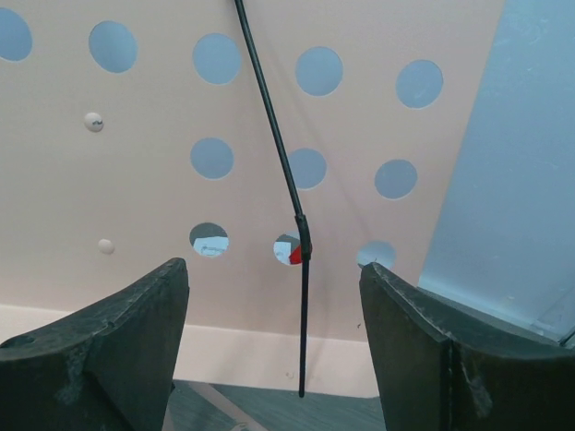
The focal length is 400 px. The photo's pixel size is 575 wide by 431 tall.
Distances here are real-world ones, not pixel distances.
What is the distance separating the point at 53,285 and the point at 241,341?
10.5 centimetres

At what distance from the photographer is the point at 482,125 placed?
628mm

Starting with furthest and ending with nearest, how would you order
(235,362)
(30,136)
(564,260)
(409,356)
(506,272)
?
(506,272), (564,260), (235,362), (30,136), (409,356)

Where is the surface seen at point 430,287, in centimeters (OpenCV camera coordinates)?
(30.2, 15.2, 84.4)

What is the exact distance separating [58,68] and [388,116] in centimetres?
14.1

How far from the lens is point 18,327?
0.21 meters

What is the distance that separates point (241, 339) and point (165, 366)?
0.11m

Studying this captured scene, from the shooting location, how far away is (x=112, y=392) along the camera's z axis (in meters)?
0.08

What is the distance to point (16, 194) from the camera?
0.617ft

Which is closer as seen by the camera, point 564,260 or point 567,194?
point 567,194

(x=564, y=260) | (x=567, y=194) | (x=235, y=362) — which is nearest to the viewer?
(x=235, y=362)

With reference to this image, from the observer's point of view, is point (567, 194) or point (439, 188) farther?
point (567, 194)

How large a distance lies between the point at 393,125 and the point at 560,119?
1.761 ft

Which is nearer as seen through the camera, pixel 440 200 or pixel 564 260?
pixel 440 200

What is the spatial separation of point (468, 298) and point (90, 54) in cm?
83.9

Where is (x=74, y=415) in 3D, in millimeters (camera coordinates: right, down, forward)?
(-36, 34, 67)

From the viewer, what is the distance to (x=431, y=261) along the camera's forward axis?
816 millimetres

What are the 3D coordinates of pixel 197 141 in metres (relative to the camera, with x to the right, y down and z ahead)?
(-0.041, -0.033, 0.179)

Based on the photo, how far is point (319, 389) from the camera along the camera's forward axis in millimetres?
206

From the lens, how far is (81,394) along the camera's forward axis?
2.71 inches

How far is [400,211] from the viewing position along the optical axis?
194 mm

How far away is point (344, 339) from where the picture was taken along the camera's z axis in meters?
0.23

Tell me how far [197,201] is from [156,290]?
0.09 m
